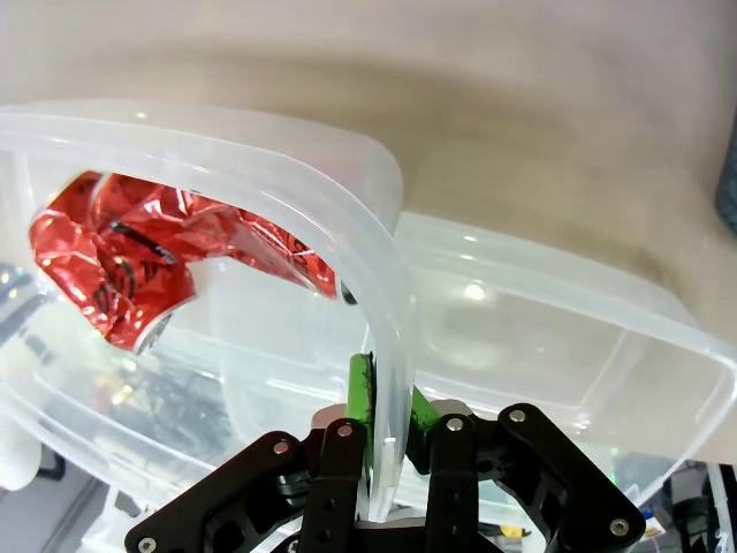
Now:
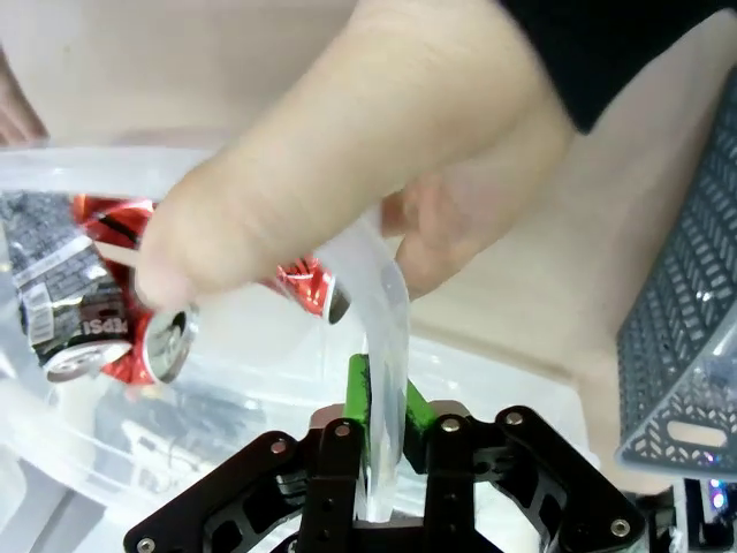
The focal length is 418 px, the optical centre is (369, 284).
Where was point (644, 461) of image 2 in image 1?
out of view
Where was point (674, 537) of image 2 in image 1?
[720, 539]
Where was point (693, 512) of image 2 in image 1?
[735, 513]
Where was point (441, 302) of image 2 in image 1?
[480, 150]
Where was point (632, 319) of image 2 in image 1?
out of view
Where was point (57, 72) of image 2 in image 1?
out of view
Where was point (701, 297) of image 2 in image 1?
out of view
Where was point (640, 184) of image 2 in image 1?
out of view
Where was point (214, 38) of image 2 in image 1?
out of view
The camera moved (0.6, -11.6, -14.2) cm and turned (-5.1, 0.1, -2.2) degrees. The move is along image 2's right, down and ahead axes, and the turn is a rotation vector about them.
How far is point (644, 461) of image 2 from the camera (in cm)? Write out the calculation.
In image 1: out of view, so can't triangulate
Estimated depth ≈ 25.4 cm
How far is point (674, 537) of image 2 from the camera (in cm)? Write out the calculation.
In image 1: (720, 539)
Lens distortion: too large to triangulate
Estimated depth ≈ 109.3 cm
